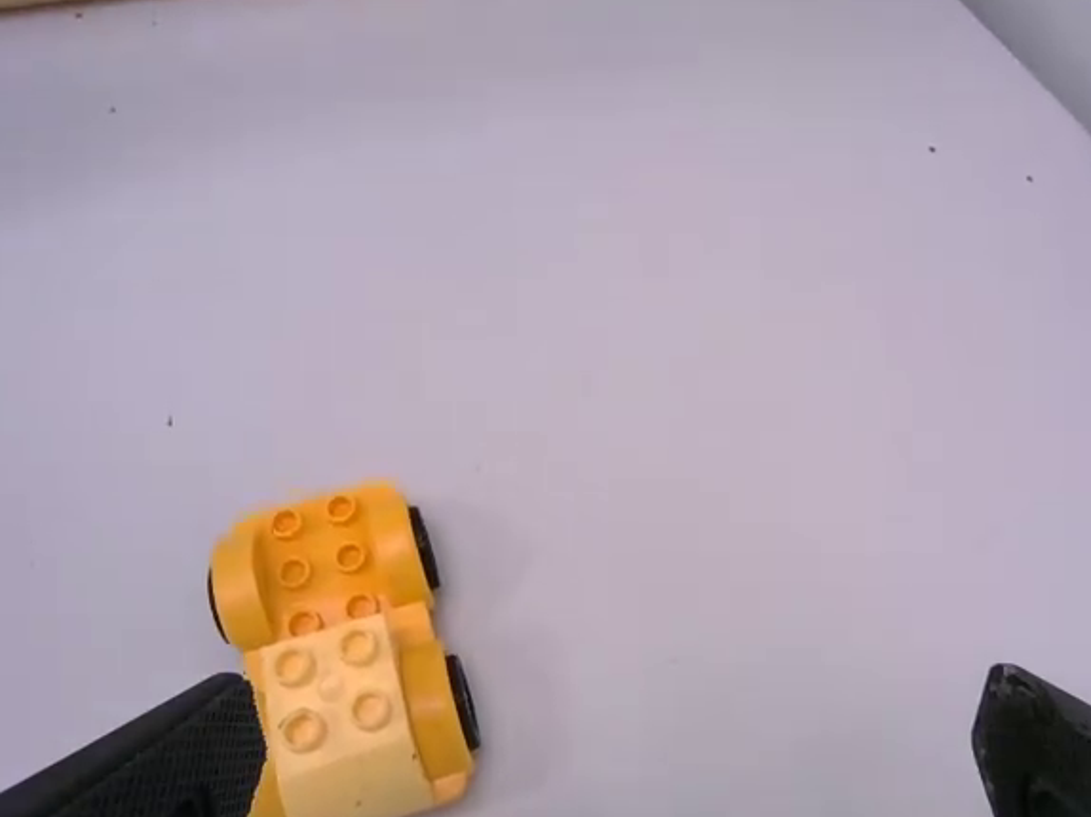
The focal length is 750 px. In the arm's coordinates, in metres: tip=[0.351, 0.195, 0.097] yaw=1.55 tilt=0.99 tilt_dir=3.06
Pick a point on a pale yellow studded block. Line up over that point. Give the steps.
Pale yellow studded block: pixel (341, 722)
Spot straight below the gripper: (575, 802)
Error right in the picture ≈ -0.058 m
Error up in the picture ≈ 0.014 m
Picture right, in the arm's axes = (cos(yaw), sin(yaw)) = (cos(1.55), sin(1.55)) = (0.021, 1.000)
Picture up, in the arm's axes = (-sin(yaw), cos(yaw)) = (-1.000, 0.021)
Move = error right × picture right + error up × picture up = -0.058 × (0.021, 1.000) + 0.014 × (-1.000, 0.021) = (-0.015, -0.058) m
New position = tip + move = (0.351, 0.195) + (-0.015, -0.058) = (0.336, 0.137) m
Length of the move = √((-0.015)² + (-0.058)²) = 0.060 m
Lined up before the move (within 0.02 m)? 0.060 ≥ 0.02, so no
